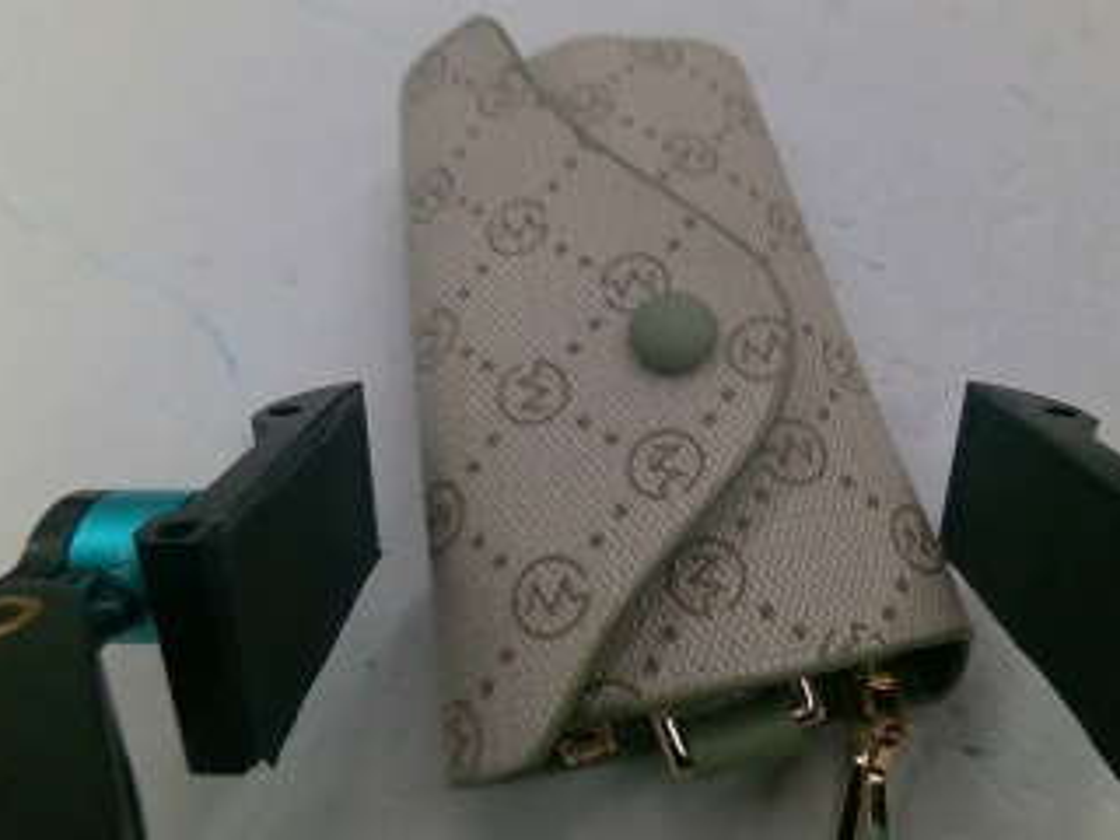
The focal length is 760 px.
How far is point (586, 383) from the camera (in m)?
0.09
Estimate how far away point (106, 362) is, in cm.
12.6
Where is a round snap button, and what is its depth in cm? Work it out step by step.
Pixel: (677, 330)
Edges: (630, 319), (713, 347)
Span in the image = √((713 - 630)² + (347 - 319)²) = 88 px
Physical span ≈ 1.1 cm
Distance from the camera = focal length × physical span / span in the image = 760 × 1.1 / 88 = 9.5 cm
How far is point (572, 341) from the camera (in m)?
0.10
